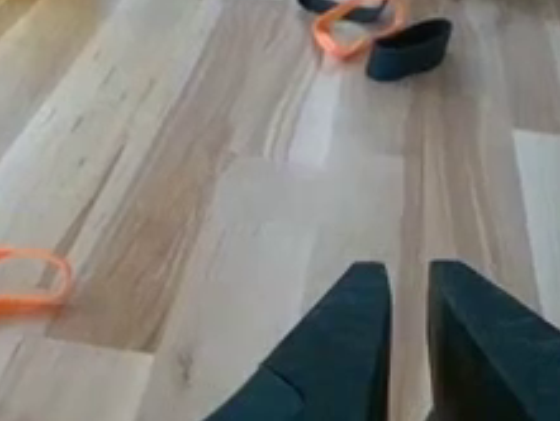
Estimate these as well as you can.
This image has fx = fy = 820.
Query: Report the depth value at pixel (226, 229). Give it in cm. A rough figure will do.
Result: 33 centimetres
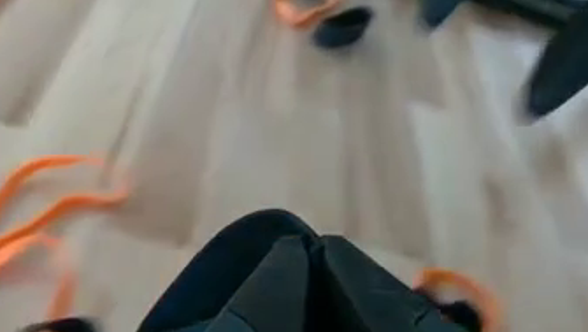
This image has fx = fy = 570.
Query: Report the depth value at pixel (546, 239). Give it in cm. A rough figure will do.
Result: 36 centimetres
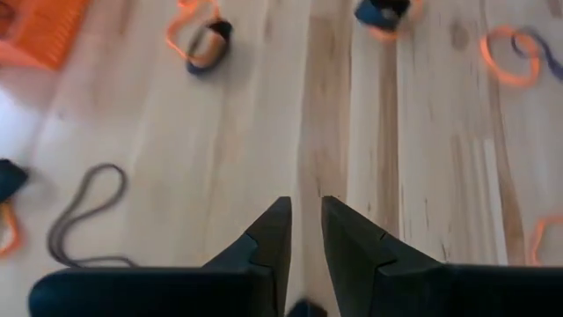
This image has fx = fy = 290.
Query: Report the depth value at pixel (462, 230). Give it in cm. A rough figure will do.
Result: 23 centimetres
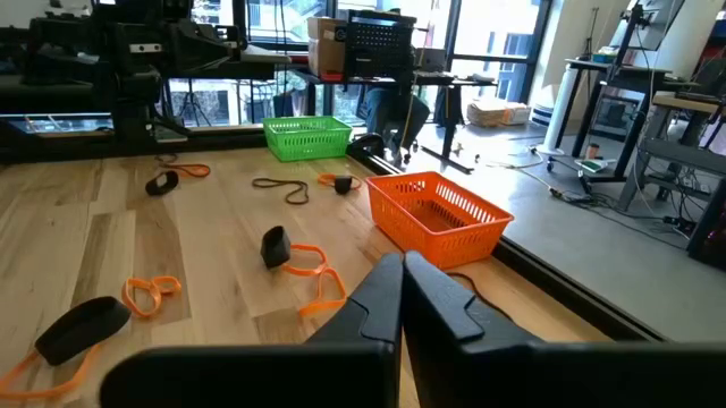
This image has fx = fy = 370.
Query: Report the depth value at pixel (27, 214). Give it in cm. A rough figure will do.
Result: 43 centimetres
